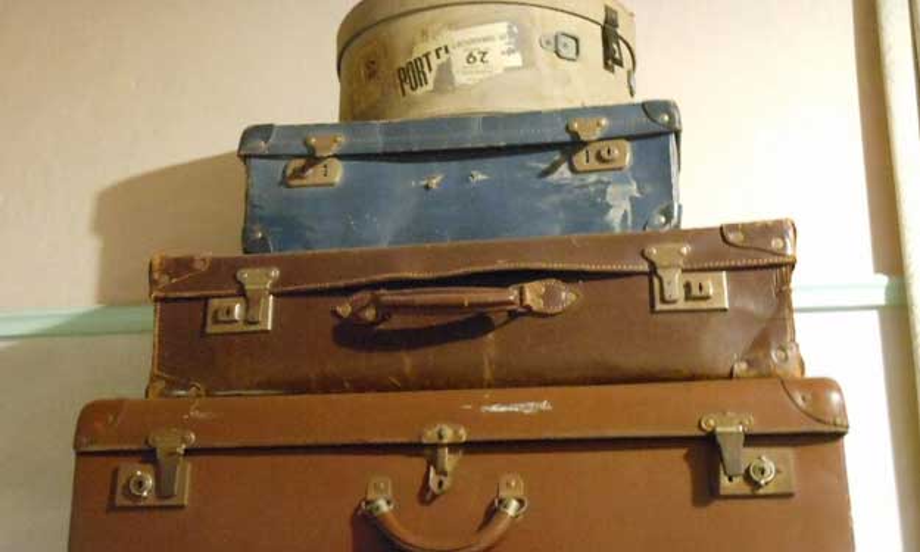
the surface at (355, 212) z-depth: 1258 mm
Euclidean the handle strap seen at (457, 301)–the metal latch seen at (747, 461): 270 mm
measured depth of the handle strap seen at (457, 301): 1140 mm
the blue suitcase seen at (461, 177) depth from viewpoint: 1251 mm
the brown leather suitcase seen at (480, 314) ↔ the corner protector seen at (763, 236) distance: 249 mm
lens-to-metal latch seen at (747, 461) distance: 1086 mm
